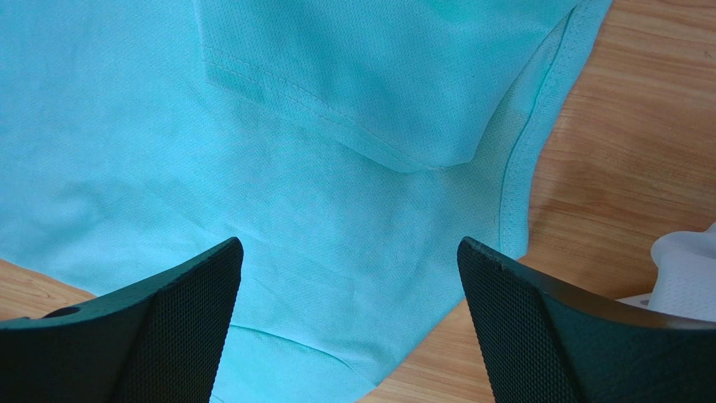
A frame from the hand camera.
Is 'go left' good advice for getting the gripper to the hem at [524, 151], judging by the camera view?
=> no
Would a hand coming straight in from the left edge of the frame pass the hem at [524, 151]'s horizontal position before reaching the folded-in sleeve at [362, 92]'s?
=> no
